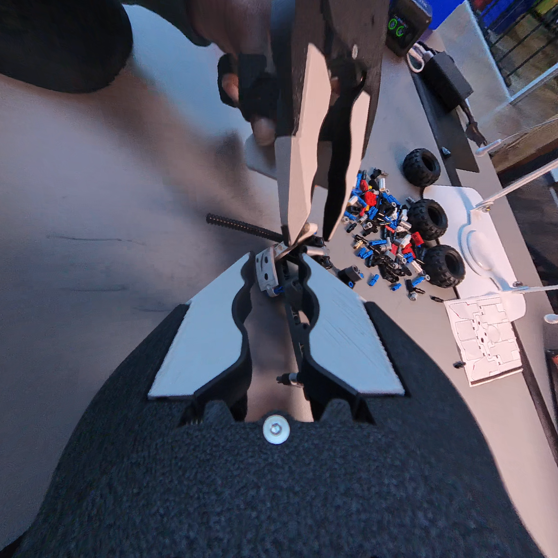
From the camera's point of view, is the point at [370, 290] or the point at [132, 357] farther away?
The point at [370, 290]
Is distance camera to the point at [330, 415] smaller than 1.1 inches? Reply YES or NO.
NO
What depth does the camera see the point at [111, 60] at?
Approximately 7.8 inches
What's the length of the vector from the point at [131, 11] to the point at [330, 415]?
Approximately 14.8 inches
